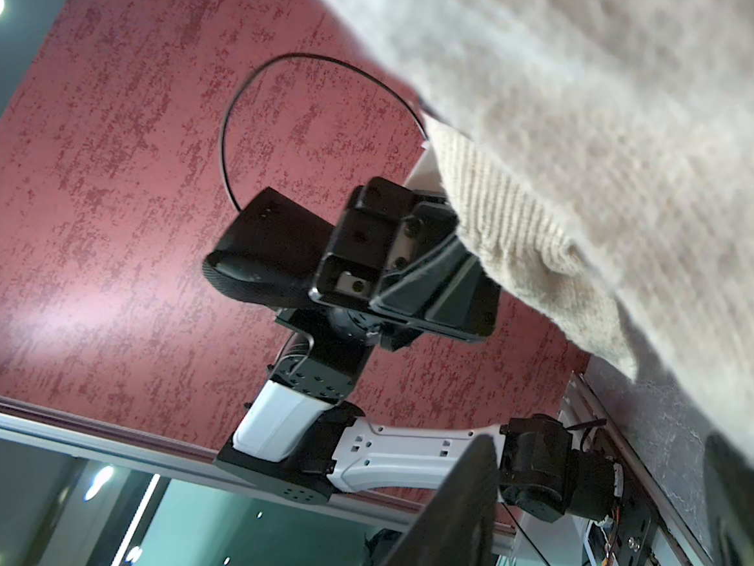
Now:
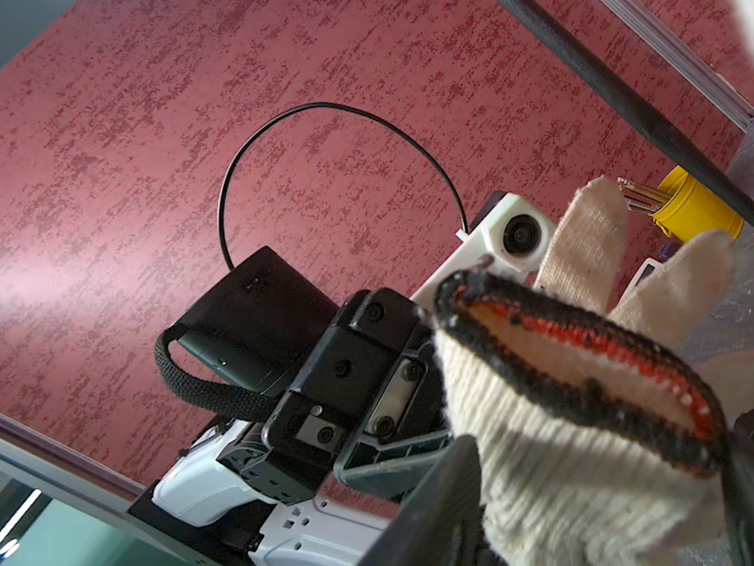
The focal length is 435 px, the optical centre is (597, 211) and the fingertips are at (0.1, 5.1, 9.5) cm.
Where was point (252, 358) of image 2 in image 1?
[282, 273]
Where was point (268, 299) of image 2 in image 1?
[282, 226]
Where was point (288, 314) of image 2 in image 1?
[302, 239]
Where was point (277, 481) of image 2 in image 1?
[320, 376]
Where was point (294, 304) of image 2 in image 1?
[305, 230]
